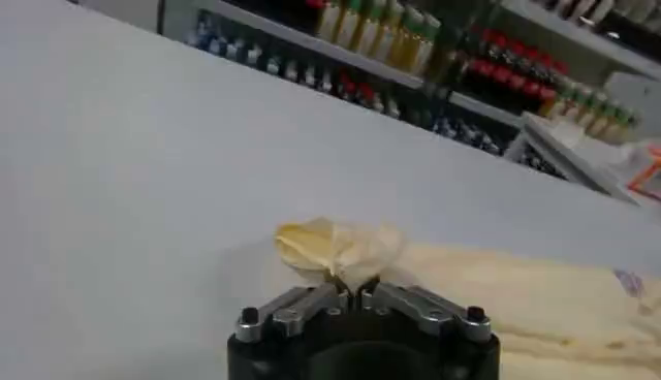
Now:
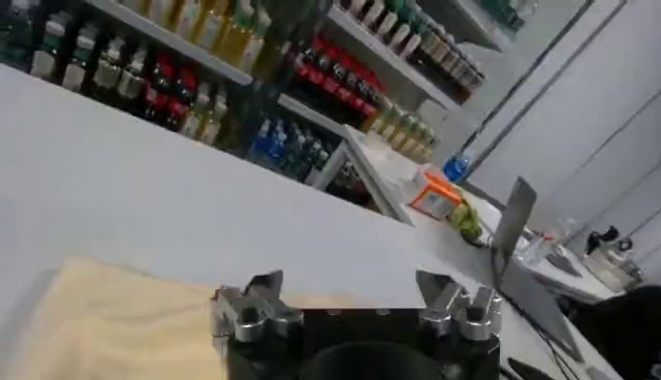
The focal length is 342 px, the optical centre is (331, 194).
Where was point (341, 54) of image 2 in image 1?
[510, 40]
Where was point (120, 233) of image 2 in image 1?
[419, 195]
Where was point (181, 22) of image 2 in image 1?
[361, 42]
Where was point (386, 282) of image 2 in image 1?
[639, 256]
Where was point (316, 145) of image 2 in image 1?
[485, 138]
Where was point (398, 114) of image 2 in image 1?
[583, 93]
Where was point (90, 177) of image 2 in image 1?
[382, 156]
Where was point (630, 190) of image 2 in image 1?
out of view
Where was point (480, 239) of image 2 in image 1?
out of view
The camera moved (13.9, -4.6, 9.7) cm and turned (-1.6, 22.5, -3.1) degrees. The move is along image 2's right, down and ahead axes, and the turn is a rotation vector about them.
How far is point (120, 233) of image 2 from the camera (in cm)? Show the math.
Same point in image 1: (419, 195)
Lens distortion: small
Corrected for the turn = (419, 195) rotated by (1.6, -22.5, 3.1) degrees = (283, 186)
Disparity in x = 283 − 120 = 163 px
Pixels from centre = 283 − 331 = -48 px
Depth = (focal length × move right − pixels from centre × move ahead) ÷ disparity = (342 × 13.9 − (-48) × 9.7) ÷ 163 = (4753.8 − (-465.6)) ÷ 163 = 5219.4 ÷ 163 = 32.0 cm
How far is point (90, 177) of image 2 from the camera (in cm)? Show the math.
Same point in image 1: (382, 156)
Lens distortion: small
Corrected for the turn = (382, 156) rotated by (1.6, -22.5, 3.1) degrees = (248, 145)
Disparity in x = 248 − 90 = 158 px
Pixels from centre = 248 − 331 = -83 px
Depth = (focal length × move right − pixels from centre × move ahead) ÷ disparity = (342 × 13.9 − (-83) × 9.7) ÷ 158 = (4753.8 − (-805.1)) ÷ 158 = 5558.9 ÷ 158 = 35.2 cm
